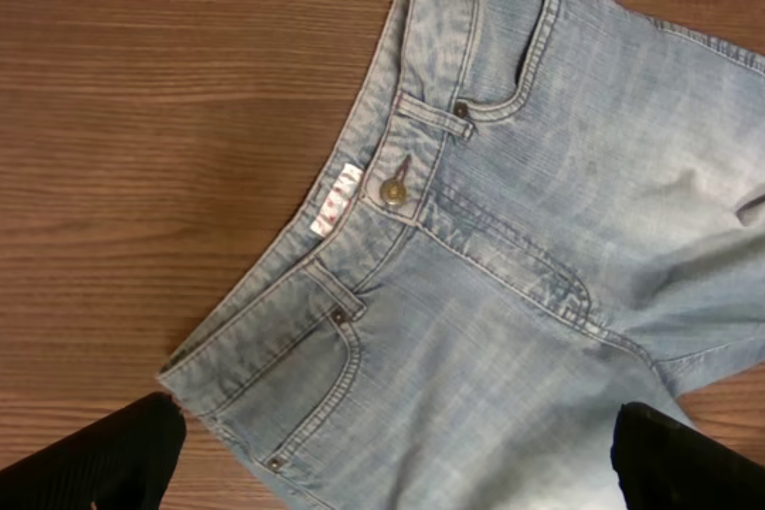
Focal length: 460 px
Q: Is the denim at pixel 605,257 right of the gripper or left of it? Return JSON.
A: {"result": "right"}
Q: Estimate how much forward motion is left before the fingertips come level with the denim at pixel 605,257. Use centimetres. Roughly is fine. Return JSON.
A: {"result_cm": 22}
